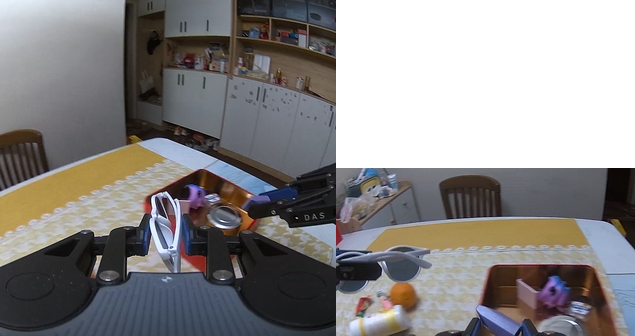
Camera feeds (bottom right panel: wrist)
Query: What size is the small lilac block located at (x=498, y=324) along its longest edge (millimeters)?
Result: I make the small lilac block located at (x=498, y=324) about 32 mm.
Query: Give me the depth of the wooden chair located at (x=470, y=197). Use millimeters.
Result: 1241 mm, roughly.
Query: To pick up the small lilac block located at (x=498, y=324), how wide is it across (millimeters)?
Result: 16 mm, roughly.
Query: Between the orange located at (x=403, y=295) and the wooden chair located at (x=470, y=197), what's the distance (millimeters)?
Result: 1034 mm or so.
